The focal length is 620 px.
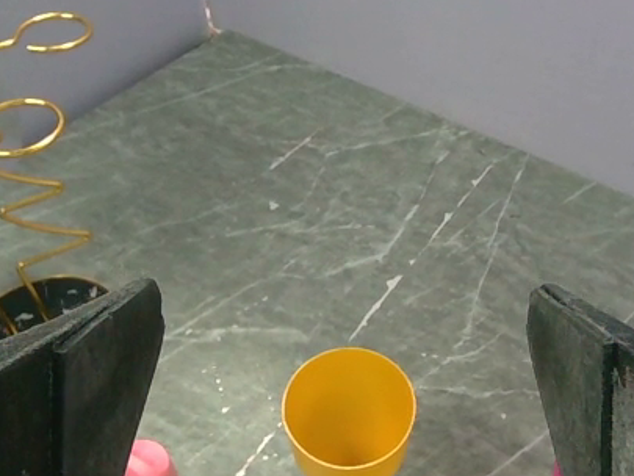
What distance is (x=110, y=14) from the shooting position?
873 millimetres

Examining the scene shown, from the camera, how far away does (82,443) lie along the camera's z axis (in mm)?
109

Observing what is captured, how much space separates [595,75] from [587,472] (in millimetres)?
660

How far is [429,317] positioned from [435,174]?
21.8 centimetres

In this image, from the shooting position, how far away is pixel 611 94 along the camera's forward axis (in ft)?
2.204

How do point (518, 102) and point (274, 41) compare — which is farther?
point (274, 41)

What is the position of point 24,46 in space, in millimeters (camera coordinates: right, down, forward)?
(-366, -241, 793)

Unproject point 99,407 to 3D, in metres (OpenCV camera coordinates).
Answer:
(-0.039, 0.031, 0.116)

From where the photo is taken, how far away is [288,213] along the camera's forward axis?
731 mm

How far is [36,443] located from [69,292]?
0.582m

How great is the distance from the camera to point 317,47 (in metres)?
0.920

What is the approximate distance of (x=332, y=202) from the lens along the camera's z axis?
0.739 m

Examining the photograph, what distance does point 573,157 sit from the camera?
75.6 centimetres

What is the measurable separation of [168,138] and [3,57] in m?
0.215

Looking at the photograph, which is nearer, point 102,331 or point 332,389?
point 102,331

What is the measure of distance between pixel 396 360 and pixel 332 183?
0.843ft

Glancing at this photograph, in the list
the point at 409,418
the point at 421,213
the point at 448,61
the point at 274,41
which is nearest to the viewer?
the point at 409,418

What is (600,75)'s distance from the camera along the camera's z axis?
0.667 meters

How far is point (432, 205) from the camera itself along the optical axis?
0.733m

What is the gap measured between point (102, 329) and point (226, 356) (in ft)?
1.646

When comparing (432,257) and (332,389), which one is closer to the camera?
(332,389)

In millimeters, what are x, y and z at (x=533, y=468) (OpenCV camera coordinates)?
(186, 199, 520)

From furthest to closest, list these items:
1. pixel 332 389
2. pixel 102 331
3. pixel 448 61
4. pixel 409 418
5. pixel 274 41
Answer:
1. pixel 274 41
2. pixel 448 61
3. pixel 332 389
4. pixel 409 418
5. pixel 102 331
